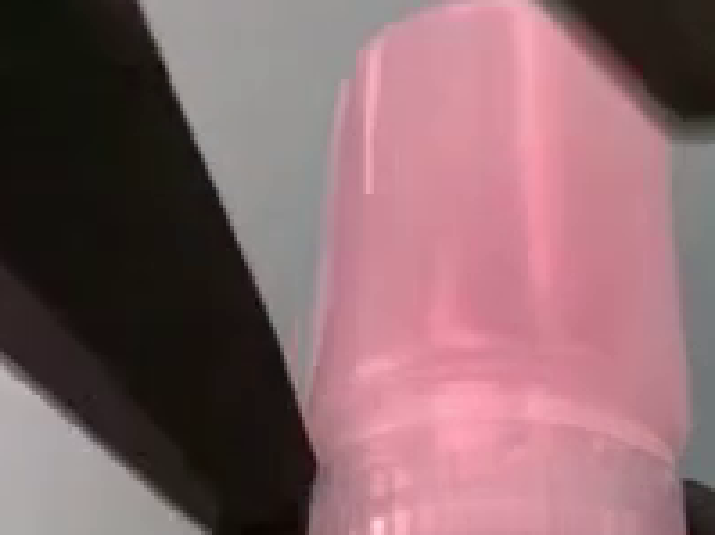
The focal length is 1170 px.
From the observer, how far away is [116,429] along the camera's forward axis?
0.319 feet

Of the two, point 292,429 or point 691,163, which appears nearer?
point 292,429

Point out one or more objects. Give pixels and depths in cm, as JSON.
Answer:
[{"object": "pink medicine bottle", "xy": [490, 292], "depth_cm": 9.6}]

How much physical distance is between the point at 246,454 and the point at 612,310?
3.3 cm

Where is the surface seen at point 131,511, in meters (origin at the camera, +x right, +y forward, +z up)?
(-0.040, 0.206, -0.044)

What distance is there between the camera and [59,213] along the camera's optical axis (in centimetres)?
10.6

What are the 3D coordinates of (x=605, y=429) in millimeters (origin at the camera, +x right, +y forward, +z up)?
(19, 91, -13)

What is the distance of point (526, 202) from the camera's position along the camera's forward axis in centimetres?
10.1

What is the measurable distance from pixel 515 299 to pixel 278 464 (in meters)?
0.024

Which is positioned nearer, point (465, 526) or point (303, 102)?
point (465, 526)

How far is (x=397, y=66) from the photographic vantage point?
0.113 metres

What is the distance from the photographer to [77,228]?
10.6 cm

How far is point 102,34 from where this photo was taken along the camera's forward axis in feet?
0.421

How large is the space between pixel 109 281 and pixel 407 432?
3.0cm

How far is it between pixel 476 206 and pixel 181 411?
3.1cm

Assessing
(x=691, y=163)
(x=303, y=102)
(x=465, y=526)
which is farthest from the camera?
(x=303, y=102)

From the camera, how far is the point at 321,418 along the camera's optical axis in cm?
10.2

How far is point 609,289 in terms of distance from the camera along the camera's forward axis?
3.86 inches
